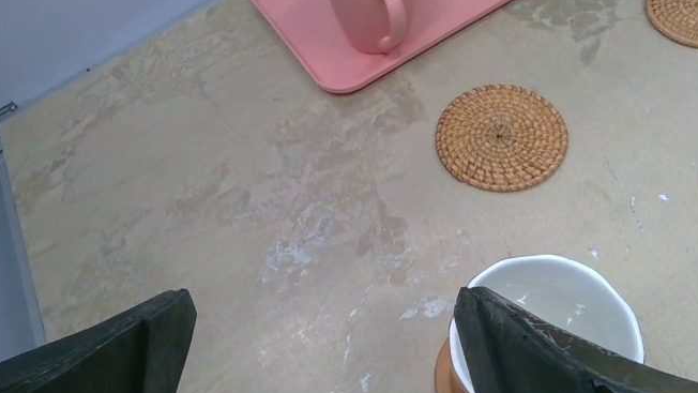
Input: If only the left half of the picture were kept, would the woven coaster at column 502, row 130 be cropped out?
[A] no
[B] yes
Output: B
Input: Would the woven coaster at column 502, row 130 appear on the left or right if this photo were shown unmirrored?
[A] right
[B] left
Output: A
